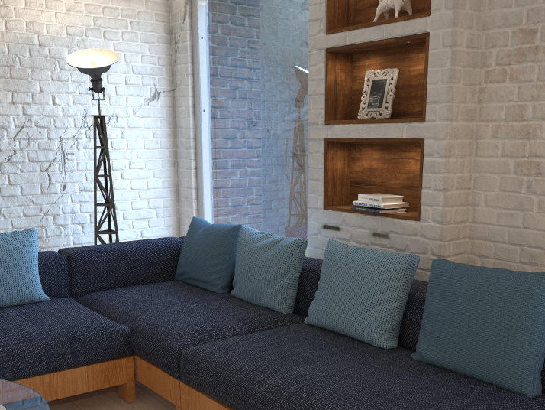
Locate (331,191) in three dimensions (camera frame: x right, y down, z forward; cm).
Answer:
(32, -7, 362)

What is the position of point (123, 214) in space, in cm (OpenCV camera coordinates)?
(-111, 8, 503)

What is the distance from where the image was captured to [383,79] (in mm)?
3371

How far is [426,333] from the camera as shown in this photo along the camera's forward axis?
2.48 metres

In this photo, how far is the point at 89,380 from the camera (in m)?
3.05

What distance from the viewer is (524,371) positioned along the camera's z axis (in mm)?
2145

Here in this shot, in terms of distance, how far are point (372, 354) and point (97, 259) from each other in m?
1.92

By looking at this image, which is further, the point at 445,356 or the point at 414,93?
the point at 414,93

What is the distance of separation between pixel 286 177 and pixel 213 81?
41.9 inches

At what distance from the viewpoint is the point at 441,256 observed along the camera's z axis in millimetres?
2978

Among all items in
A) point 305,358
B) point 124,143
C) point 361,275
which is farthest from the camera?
point 124,143

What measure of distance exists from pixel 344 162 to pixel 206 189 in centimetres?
167

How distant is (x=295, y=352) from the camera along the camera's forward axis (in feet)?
8.60

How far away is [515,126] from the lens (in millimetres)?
2856

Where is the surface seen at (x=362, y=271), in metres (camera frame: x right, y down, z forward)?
(0.38, 0.28, 2.81)

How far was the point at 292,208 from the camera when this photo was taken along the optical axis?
4279mm

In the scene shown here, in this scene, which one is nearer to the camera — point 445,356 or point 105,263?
point 445,356

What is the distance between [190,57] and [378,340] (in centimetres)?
302

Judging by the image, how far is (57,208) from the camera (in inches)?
187

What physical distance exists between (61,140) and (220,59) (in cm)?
123

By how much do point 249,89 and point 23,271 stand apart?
1936mm

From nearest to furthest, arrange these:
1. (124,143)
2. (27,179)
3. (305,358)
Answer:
(305,358) → (27,179) → (124,143)

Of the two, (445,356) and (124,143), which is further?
(124,143)
